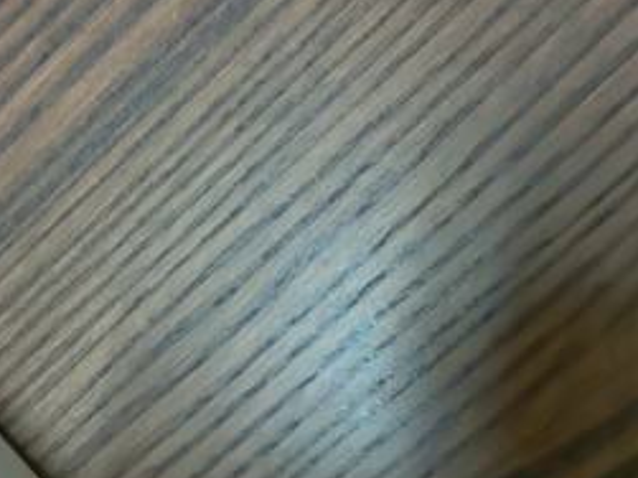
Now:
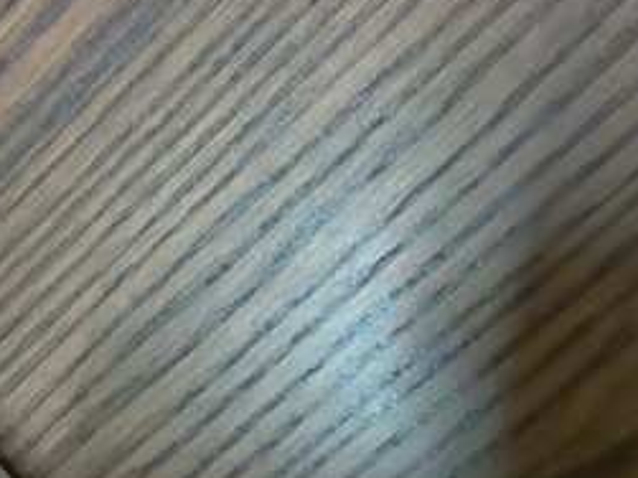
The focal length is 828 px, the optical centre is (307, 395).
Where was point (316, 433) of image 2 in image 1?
[311, 435]
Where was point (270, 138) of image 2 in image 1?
[271, 180]
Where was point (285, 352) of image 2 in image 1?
[284, 364]
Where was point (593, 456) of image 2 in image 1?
[549, 452]
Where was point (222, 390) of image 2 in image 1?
[228, 398]
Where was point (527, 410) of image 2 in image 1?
[493, 414]
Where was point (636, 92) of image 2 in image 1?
[581, 145]
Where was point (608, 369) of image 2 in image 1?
[561, 378]
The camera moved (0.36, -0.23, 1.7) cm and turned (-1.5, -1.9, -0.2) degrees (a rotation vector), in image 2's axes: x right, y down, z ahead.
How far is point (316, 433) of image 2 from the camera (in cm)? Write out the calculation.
Same point in image 1: (311, 435)
Lens distortion: small
Corrected for the turn = (311, 435) rotated by (1.5, 1.9, 0.2) degrees = (338, 413)
Parallax in x = 338 − 316 = 22 px
Pixels from centre = 338 − 307 = 31 px
Depth = (focal length × move right − pixels from centre × move ahead) / parallax = (828 × 0.36 − 31 × 1.7) / 22 = (298.08 − 52.7) / 22 = 245.38 / 22 = 11.2 cm
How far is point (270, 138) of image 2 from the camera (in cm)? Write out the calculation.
Same point in image 1: (271, 180)
Lens distortion: small
Corrected for the turn = (271, 180) rotated by (1.5, 1.9, 0.2) degrees = (299, 157)
Parallax in x = 299 − 270 = 29 px
Pixels from centre = 299 − 307 = -8 px
Depth = (focal length × move right − pixels from centre × move ahead) / parallax = (828 × 0.36 − (-8) × 1.7) / 29 = (298.08 − (-13.6)) / 29 = 311.68 / 29 = 10.7 cm
